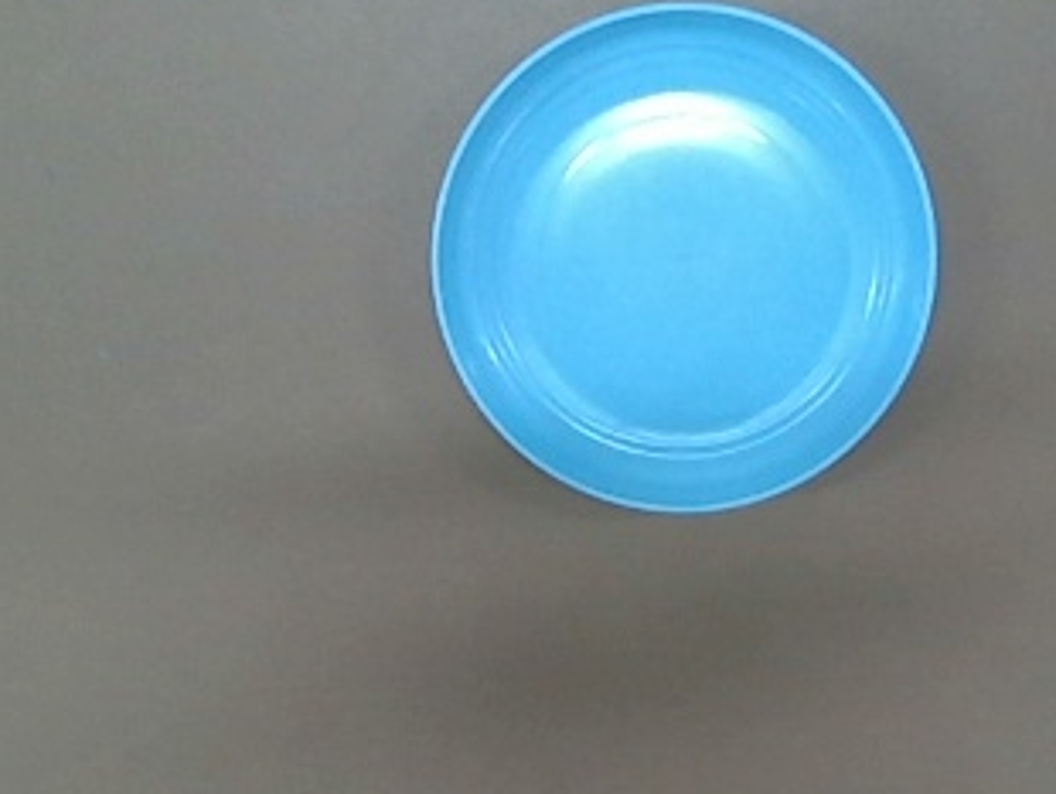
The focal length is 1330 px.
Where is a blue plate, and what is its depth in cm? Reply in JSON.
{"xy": [682, 212], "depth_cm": 52.9}
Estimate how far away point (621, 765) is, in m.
0.60
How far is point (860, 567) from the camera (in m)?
0.57
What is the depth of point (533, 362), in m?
0.54
